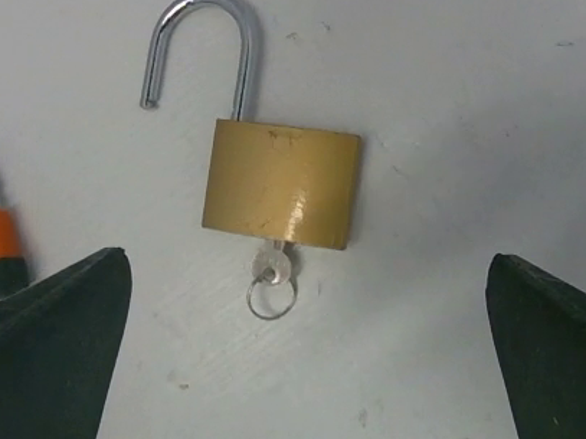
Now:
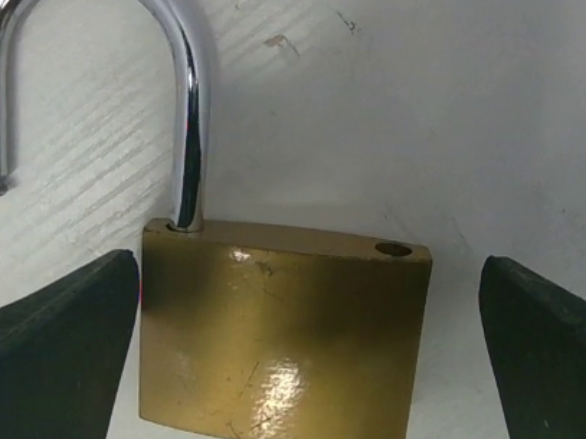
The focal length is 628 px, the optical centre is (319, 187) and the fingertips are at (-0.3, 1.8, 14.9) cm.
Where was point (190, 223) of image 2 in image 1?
[238, 117]
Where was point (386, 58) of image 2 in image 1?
[345, 43]
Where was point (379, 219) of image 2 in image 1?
[341, 125]
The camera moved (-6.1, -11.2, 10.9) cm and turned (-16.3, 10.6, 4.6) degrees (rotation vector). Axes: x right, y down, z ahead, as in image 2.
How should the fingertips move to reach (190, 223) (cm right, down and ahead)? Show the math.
Same point in image 1: (238, 117)
Lens distortion: small
Corrected for the turn = (238, 117) rotated by (16.3, -10.6, -4.6) degrees = (90, -70)
Shift in y = -70 - 223 = -293 px
Pixels from centre = -70 - 187 = -257 px
Depth = (focal length * move down - pixels from centre * move ahead) / shift = (628 * (-11.2) - (-257) * 10.9) / (-293) = (-7033.6 - (-2801.3)) / (-293) = -4232.3 / (-293) = 14.4 cm
Right of the camera = (x - centre x) * depth / focal length = (190 - 319) * 14.4 / 628 = -3.0 cm
Down from the camera = (y - centre y) * depth / focal length = (223 - 187) * 14.4 / 628 = 0.8 cm
Offset = (right, down, depth) - fingertips = (-3.0, 0.8, 14.4) - (-0.3, 1.8, 14.9) = (-2.7, -1.0, -0.5) cm
Between the fingers? maybe
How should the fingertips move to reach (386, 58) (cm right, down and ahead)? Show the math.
Same point in image 1: (345, 43)
Lens distortion: small
Corrected for the turn = (345, 43) rotated by (16.3, -10.6, -4.6) degrees = (202, -165)
Shift in y = -165 - 58 = -223 px
Pixels from centre = -165 - 187 = -352 px
Depth = (focal length * move down - pixels from centre * move ahead) / shift = (628 * (-11.2) - (-352) * 10.9) / (-223) = (-7033.6 - (-3836.8)) / (-223) = -3196.8 / (-223) = 14.3 cm
Right of the camera = (x - centre x) * depth / focal length = (386 - 319) * 14.3 / 628 = 1.5 cm
Down from the camera = (y - centre y) * depth / focal length = (58 - 187) * 14.3 / 628 = -2.9 cm
Offset = (right, down, depth) - fingertips = (1.5, -2.9, 14.3) - (-0.3, 1.8, 14.9) = (1.8, -4.7, -0.6) cm
Between the fingers? no
